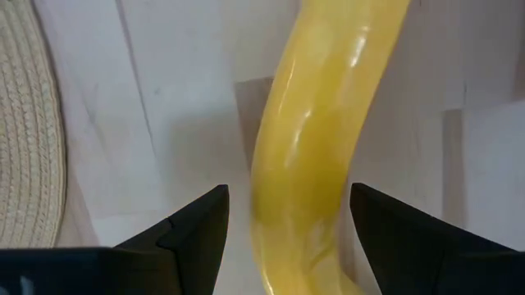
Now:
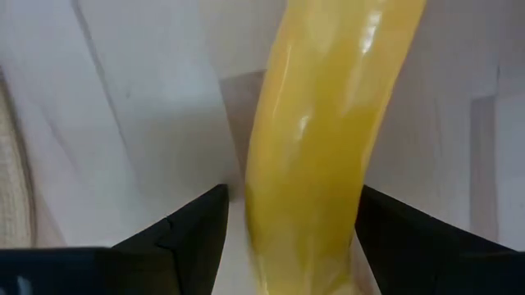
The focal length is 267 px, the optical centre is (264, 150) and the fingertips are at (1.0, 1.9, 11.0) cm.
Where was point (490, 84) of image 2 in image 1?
[457, 100]
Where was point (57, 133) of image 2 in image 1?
[95, 121]
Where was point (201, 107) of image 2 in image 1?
[217, 106]
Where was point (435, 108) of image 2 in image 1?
[413, 116]
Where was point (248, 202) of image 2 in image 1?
[253, 192]
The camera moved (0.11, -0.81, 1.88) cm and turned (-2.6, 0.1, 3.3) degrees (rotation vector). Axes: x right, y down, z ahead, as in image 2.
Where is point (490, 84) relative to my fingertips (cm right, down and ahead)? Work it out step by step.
Same point in image 1: (457, 100)
Lens distortion: small
With the camera's turn undone = (457, 100) rotated by (2.6, -0.1, -3.3) degrees = (455, 76)
Shift in x = 455 - 490 = -35 px
Pixels from centre = 455 - 264 = 191 px
Depth = (focal length × move right - pixels from centre × move ahead) / shift = (267 × 0.11 - 191 × 1.88) / (-35) = (29.37 - 359.08) / (-35) = -329.71 / (-35) = 9.4 cm
Right of the camera = (x - centre x) × depth / focal length = (490 - 264) × 9.4 / 267 = 8.0 cm
Down from the camera = (y - centre y) × depth / focal length = (84 - 150) × 9.4 / 267 = -2.3 cm
Offset = (right, down, depth) - fingertips = (8.0, -2.3, 9.4) - (1.0, 1.9, 11.0) = (7.0, -4.2, -1.6) cm
Between the fingers? no
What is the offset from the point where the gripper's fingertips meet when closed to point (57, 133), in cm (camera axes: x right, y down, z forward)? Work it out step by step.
Same point in image 1: (95, 121)
Lens distortion: small
With the camera's turn undone = (95, 121) rotated by (2.6, -0.1, -3.3) degrees = (92, 119)
Shift in x = 92 - 57 = 35 px
Pixels from centre = 92 - 264 = -172 px
Depth = (focal length × move right - pixels from centre × move ahead) / shift = (267 × 0.11 - (-172) × 1.88) / 35 = (29.37 - (-323.36)) / 35 = 352.73 / 35 = 10.1 cm
Right of the camera ≈ -8.0 cm
Down from the camera ≈ -0.6 cm
Offset = (right, down, depth) - fingertips = (-8.0, -0.6, 10.1) - (1.0, 1.9, 11.0) = (-9.0, -2.5, -0.9) cm
Between the fingers? no
